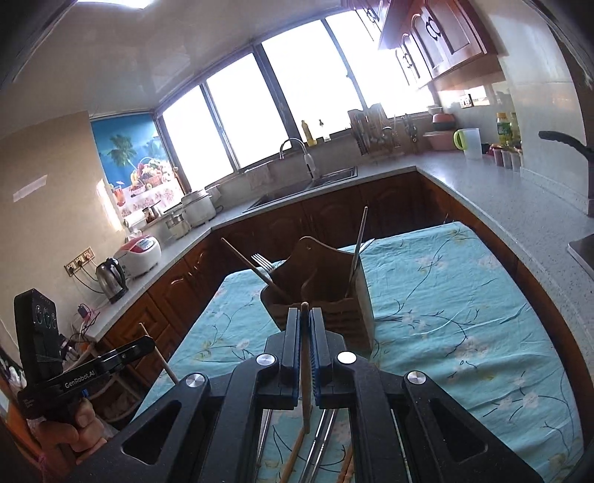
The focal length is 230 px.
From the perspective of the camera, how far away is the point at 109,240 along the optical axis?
3.962 ft

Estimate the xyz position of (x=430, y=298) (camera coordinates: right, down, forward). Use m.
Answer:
(0.234, 0.080, 0.363)

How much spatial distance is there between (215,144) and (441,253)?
2.21m

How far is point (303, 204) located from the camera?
134.0cm

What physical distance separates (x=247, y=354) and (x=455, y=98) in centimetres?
187.0

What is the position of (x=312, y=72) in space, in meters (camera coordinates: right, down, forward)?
(0.089, -1.545, 1.481)

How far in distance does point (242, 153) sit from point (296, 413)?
2163 mm

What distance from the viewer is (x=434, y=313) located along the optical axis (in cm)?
33.1

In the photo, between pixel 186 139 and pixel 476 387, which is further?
pixel 186 139

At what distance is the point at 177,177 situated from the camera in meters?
2.14

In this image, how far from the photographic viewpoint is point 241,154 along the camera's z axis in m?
1.99

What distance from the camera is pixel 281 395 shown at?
0.220ft

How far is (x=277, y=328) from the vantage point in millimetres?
460

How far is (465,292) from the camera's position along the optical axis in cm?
33.4

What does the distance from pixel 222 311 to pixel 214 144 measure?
197.8 centimetres

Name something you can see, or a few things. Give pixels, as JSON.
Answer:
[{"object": "fork", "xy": [264, 262]}]

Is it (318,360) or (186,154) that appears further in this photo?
(186,154)

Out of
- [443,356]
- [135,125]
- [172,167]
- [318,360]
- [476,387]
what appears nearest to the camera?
[318,360]
